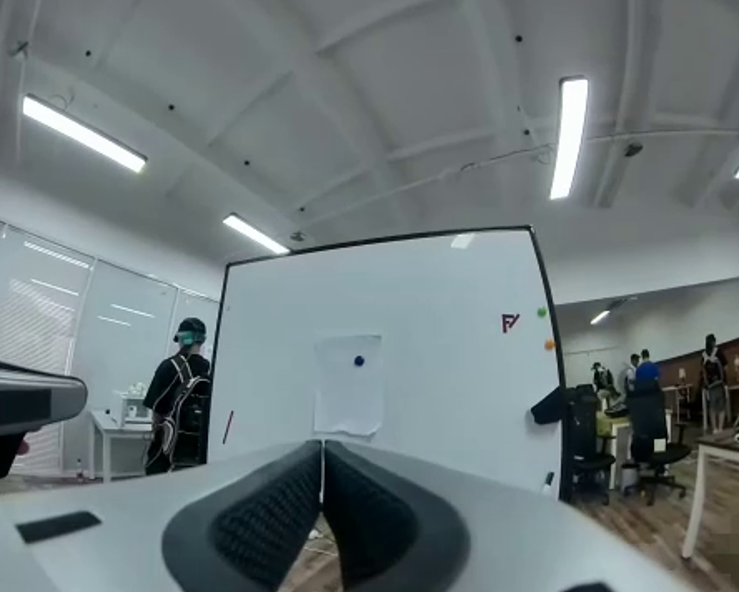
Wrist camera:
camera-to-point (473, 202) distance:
3.7 m
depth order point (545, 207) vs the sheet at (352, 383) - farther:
point (545, 207)
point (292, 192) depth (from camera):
3.5 m
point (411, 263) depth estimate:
0.9 m
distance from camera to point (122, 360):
2.1 m
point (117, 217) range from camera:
2.3 m
